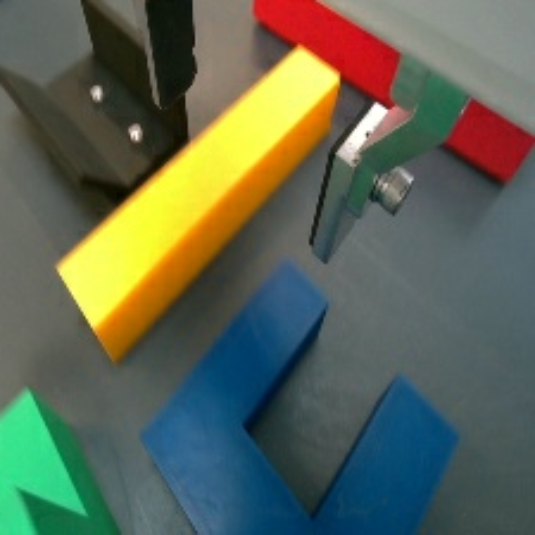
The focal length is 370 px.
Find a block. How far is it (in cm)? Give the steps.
Pixel: (136, 262)
Edge pixels: (85, 315), (330, 70)
Apparent size = √((330 - 85)² + (315 - 70)²) = 346 px
Physical size ≈ 19.7 cm
Depth = focal length · physical size / apparent size = 370 · 19.7 / 346 = 21.1 cm
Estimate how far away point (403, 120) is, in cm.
9.0
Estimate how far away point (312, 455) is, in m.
0.186
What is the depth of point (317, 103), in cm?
24.5
